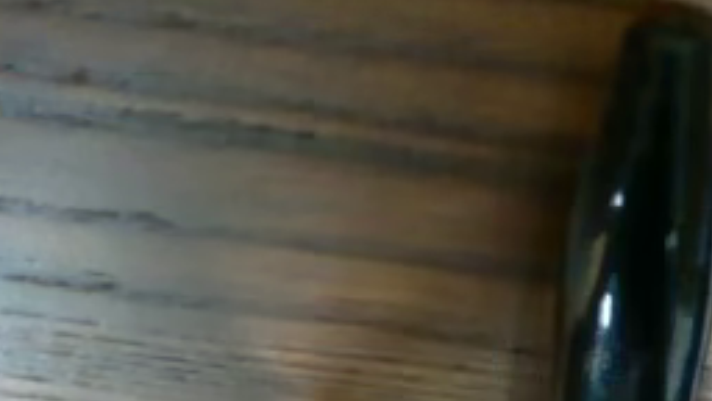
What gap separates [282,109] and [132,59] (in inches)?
0.55

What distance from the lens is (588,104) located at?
0.074m

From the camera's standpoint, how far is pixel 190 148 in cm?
8.6

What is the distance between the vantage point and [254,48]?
79 millimetres

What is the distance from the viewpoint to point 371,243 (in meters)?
0.086

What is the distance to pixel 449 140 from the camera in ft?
0.258

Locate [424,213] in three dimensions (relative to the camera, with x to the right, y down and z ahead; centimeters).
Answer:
(0.7, 0.1, 8.3)

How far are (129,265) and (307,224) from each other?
20 mm

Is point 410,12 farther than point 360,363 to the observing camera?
No

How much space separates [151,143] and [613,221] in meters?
0.043

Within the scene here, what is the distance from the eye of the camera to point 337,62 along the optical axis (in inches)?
3.06

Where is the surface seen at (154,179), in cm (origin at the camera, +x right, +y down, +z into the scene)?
(-1.9, -0.2, 8.9)

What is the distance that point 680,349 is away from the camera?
0.071 meters

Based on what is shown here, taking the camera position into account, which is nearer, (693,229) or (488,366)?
(693,229)

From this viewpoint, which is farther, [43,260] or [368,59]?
[43,260]

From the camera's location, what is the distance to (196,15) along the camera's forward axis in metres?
0.079

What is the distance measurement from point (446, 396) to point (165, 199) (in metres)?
0.034

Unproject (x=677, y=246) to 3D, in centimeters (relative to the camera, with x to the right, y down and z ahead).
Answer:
(2.5, 0.4, 6.7)

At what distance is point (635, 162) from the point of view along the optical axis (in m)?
0.066
